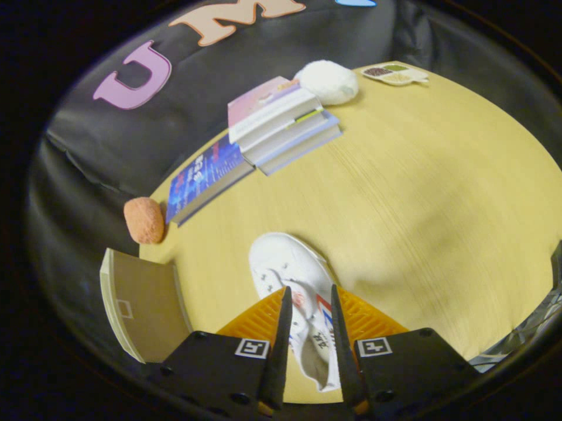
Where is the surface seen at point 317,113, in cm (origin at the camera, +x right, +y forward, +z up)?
(5.4, 28.0, 18.8)

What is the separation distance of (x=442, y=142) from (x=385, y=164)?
0.12 m

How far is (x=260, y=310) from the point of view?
10.6 cm

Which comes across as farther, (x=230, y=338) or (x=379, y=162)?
(x=379, y=162)

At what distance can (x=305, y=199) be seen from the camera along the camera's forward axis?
0.29 metres

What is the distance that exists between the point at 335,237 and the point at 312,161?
160 mm

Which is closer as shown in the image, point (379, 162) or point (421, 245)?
point (421, 245)

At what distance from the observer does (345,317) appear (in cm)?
9.2

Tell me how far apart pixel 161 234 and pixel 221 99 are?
537 mm

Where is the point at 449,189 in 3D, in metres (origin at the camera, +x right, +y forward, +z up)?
(0.221, 0.181, 0.037)

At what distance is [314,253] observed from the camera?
211 mm

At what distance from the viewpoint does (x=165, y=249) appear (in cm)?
44.7

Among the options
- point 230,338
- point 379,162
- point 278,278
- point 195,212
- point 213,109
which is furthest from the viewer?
point 213,109

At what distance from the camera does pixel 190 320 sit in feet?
1.00

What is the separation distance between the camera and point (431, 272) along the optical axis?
0.15 meters

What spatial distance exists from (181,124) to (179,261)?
0.56 metres

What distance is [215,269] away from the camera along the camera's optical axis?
1.047 feet
